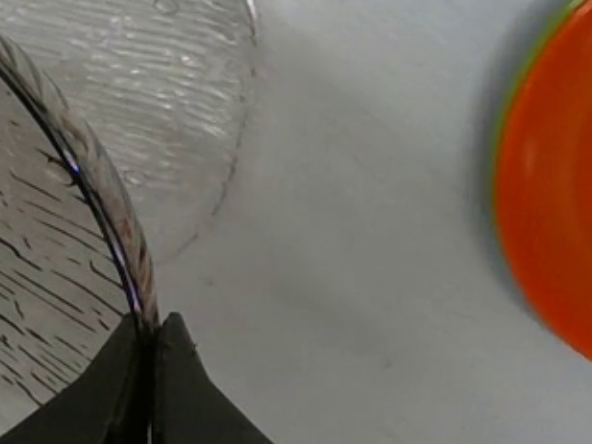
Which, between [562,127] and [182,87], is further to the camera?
[182,87]

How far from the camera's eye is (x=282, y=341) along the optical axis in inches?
12.10

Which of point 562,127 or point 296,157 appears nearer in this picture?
point 562,127

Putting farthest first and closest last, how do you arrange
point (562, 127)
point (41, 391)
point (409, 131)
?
point (409, 131), point (562, 127), point (41, 391)

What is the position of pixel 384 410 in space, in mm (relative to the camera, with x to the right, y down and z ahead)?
(35, 78, 314)

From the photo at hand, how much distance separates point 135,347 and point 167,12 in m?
0.181

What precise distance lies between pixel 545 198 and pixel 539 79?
0.041 m

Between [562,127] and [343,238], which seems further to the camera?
[343,238]

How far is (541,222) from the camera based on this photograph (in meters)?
0.264

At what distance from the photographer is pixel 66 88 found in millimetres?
281

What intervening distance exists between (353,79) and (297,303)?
0.090 meters

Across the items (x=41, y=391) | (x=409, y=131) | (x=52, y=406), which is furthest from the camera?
(x=409, y=131)

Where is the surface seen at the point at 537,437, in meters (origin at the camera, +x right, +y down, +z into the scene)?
(0.095, 0.086, 0.312)

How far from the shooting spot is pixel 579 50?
244 millimetres

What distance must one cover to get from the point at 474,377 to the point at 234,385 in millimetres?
96

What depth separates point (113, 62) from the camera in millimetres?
277

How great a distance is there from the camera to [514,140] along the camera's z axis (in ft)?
0.819

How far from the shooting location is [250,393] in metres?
0.316

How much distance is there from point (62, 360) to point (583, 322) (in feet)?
0.588

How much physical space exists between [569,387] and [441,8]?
6.01 inches

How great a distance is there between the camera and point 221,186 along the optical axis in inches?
11.39

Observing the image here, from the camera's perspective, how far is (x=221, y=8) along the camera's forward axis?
26.9 centimetres

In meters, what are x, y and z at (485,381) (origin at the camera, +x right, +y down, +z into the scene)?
(0.073, 0.063, 0.306)
